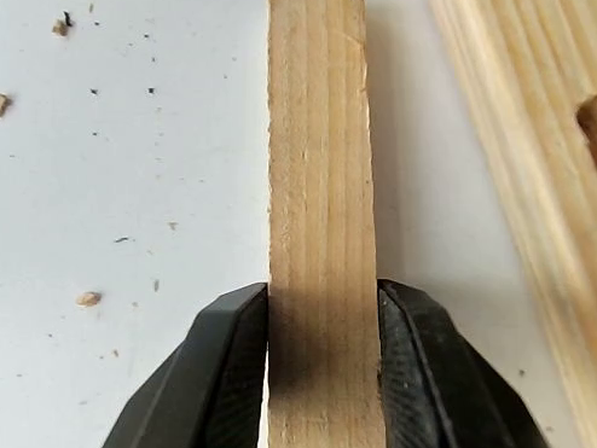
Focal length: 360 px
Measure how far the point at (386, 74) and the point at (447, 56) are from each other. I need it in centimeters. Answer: 2.0 centimeters
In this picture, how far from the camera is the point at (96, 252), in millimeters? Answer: 114 millimeters
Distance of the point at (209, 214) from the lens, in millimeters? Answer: 116 millimeters
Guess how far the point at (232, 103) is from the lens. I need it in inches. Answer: 4.9 inches
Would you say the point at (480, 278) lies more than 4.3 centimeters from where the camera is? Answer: yes
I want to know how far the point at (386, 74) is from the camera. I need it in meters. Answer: 0.123 meters
